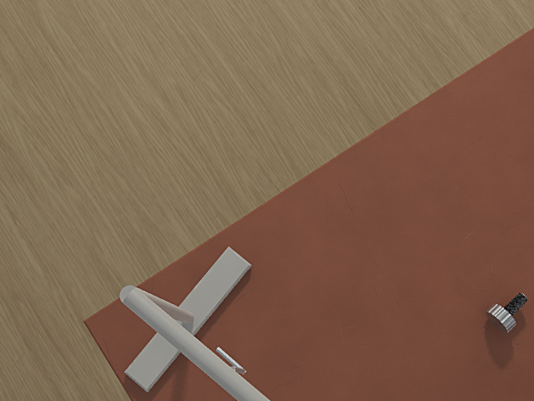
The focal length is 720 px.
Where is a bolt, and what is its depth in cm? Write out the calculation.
Position in the image: (506, 313)
Edges: (494, 325), (524, 295)
Span in pixels = sqrt((524 - 494)^2 + (325 - 295)^2) = 42 px
Actual span: about 4.2 cm
Distance from the camera = focal length * actual span / span in pixels = 720 * 4.2 / 42 = 72.0 cm
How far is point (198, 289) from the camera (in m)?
0.714
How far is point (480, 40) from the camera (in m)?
1.449
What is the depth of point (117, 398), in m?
1.306
